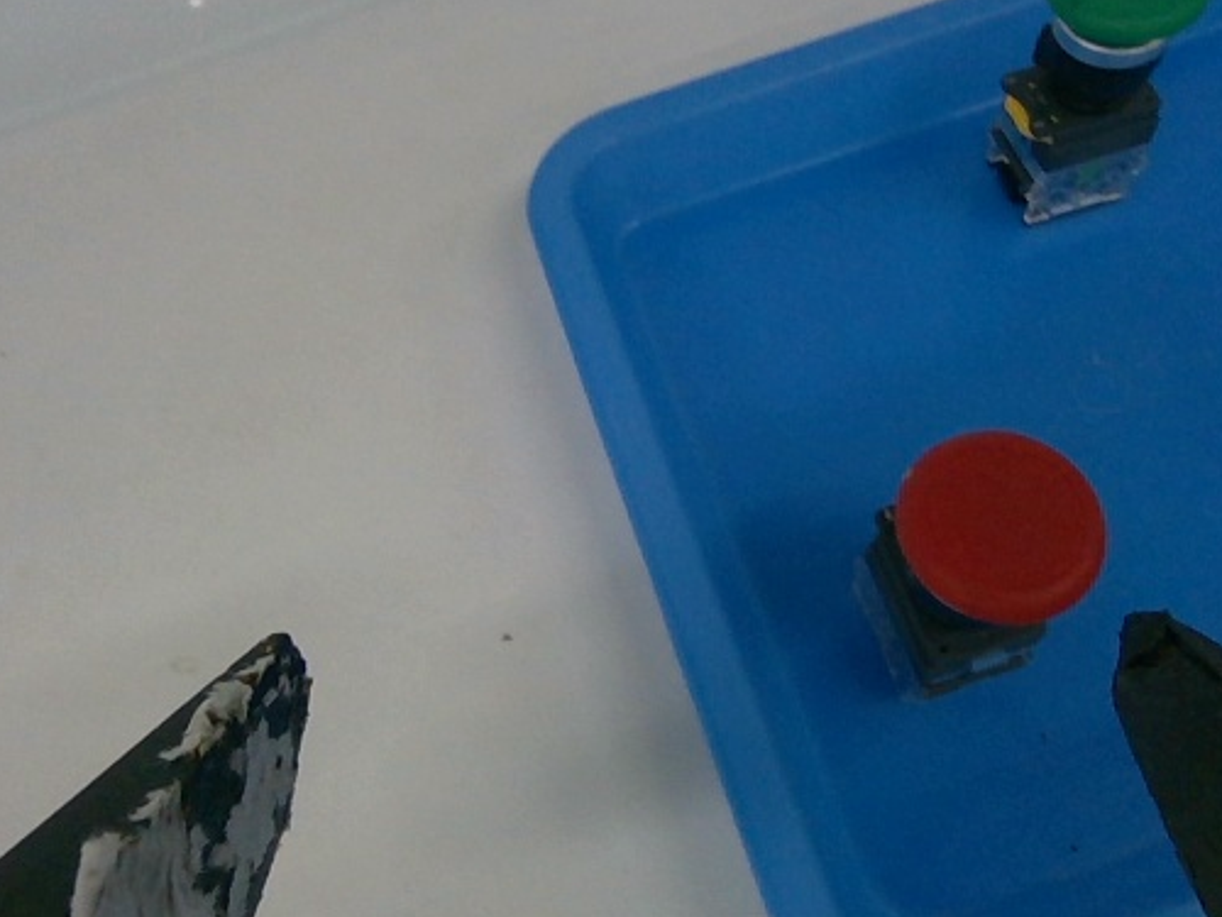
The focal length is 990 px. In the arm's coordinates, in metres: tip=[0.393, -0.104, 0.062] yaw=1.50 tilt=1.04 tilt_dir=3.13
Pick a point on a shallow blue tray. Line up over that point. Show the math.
Shallow blue tray: at (636, 468)
Where the gripper would land: (750, 829)
Error right in the image ≈ -0.022 m
Error up in the image ≈ 0.087 m
Image right, in the arm's axes = (cos(yaw), sin(yaw)) = (cos(1.50), sin(1.50)) = (0.071, 0.997)
Image up, in the arm's axes = (-sin(yaw), cos(yaw)) = (-0.997, 0.071)
Move = error right × image right + error up × image up = -0.022 × (0.071, 0.997) + 0.087 × (-0.997, 0.071) = (-0.088, -0.016) m
Goal = tip + move = (0.393, -0.104) + (-0.088, -0.016) = (0.305, -0.120) m
Distance to move = √((-0.088)² + (-0.016)²) = 0.089 m
Lined up before the move (within 0.02 m)? 0.089 ≥ 0.02, so no
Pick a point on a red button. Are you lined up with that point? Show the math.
Red button: at (1000, 529)
Where the gripper would land: (750, 829)
Error right in the image ≈ 0.051 m
Error up in the image ≈ 0.045 m
Image right, in the arm's axes = (cos(yaw), sin(yaw)) = (cos(1.50), sin(1.50)) = (0.071, 0.997)
Image up, in the arm's axes = (-sin(yaw), cos(yaw)) = (-0.997, 0.071)
Move = error right × image right + error up × image up = 0.051 × (0.071, 0.997) + 0.045 × (-0.997, 0.071) = (-0.041, 0.054) m
Goal = tip + move = (0.393, -0.104) + (-0.041, 0.054) = (0.352, -0.050) m
Distance to move = √((-0.041)² + 0.054²) = 0.068 m
Lined up (within 0.02 m)? 0.068 ≥ 0.02, so no
